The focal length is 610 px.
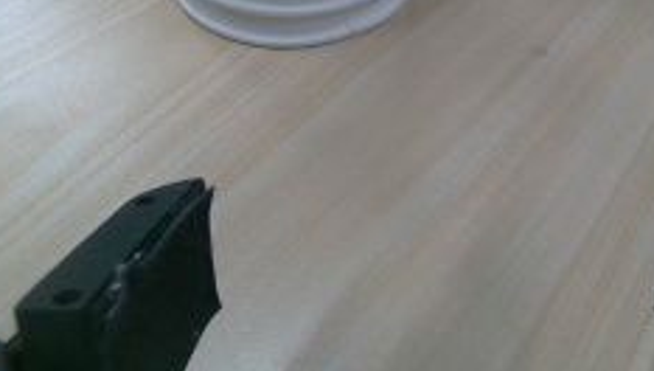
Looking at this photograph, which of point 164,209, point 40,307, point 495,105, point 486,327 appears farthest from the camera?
point 495,105

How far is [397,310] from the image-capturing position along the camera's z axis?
141 millimetres

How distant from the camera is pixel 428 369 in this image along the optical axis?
0.132 m

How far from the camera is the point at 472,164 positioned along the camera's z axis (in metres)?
0.167

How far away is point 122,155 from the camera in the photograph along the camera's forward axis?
17.0cm

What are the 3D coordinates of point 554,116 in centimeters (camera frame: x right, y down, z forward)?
(6.9, -2.1, 17.8)

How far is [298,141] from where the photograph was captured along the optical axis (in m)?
0.173

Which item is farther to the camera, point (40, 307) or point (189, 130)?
point (189, 130)

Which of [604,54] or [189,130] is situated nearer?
[189,130]

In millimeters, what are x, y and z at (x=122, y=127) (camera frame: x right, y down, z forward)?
(-57, -16, 176)

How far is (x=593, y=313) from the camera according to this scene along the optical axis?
140 mm

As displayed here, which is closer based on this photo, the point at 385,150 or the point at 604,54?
the point at 385,150

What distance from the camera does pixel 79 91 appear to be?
18.5 centimetres

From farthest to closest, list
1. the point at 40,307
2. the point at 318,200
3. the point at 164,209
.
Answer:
the point at 318,200, the point at 164,209, the point at 40,307

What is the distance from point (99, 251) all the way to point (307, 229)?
81mm

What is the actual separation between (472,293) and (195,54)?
0.113m

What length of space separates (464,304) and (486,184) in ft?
0.122

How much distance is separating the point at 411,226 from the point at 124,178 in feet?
0.250

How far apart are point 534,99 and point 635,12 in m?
0.065

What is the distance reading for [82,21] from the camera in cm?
20.5

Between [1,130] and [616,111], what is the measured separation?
0.178 meters

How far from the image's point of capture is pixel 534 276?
0.478 ft

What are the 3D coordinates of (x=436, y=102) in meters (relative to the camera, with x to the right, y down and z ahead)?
(0.033, -0.025, 0.181)
